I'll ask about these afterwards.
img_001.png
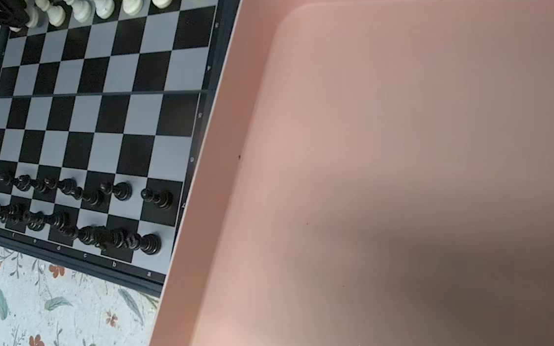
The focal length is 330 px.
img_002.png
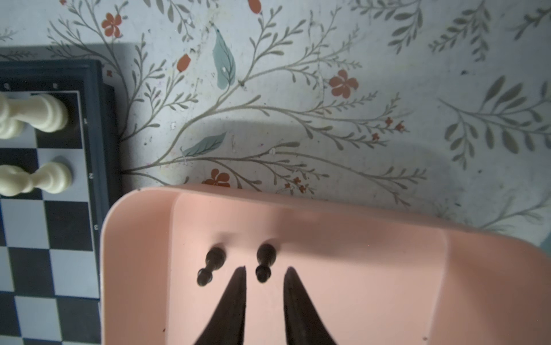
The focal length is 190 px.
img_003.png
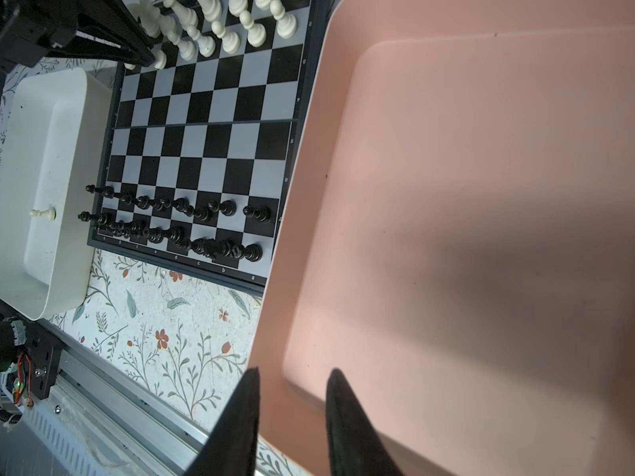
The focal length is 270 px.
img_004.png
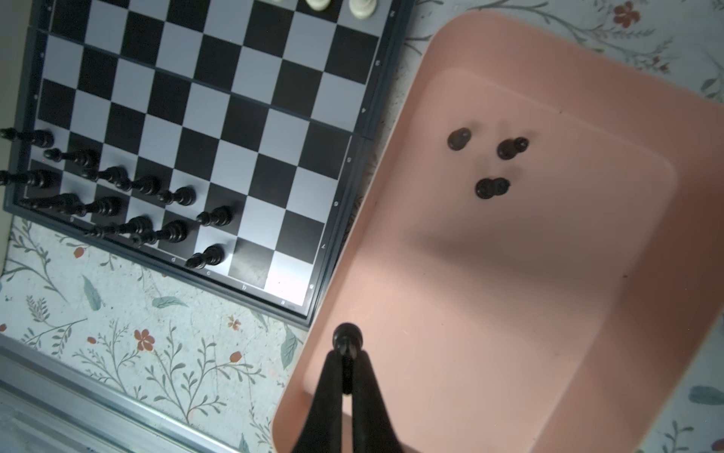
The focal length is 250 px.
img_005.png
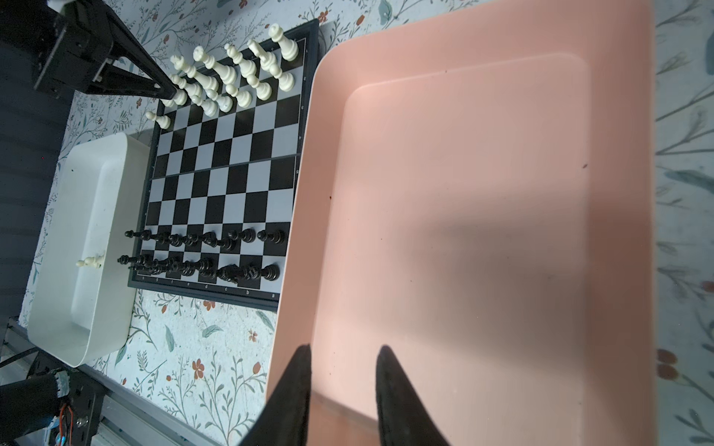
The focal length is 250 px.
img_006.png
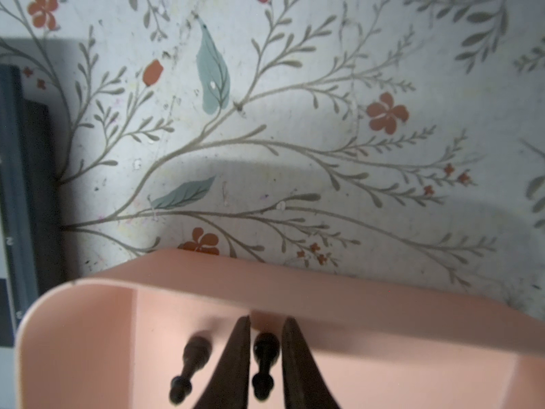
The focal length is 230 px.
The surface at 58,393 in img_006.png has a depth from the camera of 75 millimetres.
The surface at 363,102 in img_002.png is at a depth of 107 millimetres.
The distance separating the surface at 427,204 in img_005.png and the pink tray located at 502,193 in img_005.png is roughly 47 millimetres.
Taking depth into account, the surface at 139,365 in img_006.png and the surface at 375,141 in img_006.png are 139 millimetres apart.
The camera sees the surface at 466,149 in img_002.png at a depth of 106 millimetres.
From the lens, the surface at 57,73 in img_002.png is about 97 millimetres away.
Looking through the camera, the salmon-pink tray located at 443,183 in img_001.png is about 190 millimetres away.
